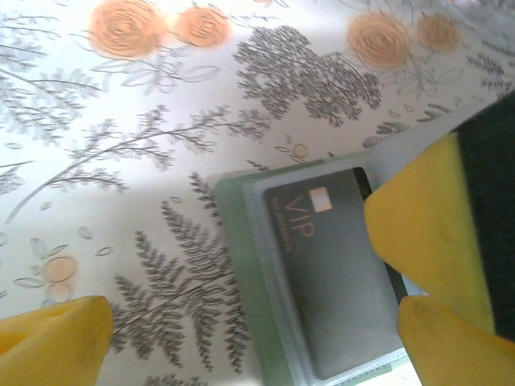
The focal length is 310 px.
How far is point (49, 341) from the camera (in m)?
0.063
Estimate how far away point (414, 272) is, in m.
0.067
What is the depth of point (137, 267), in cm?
14.1
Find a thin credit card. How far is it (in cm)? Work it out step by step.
Location: (346, 291)
Endpoints: (314, 178), (369, 361)
Apparent size = √((369 − 314)² + (361 − 178)²) = 191 px
Actual size ≈ 8.5 cm
Distance from the camera = focal length × actual size / apparent size = 310 × 8.5 / 191 = 13.8 cm
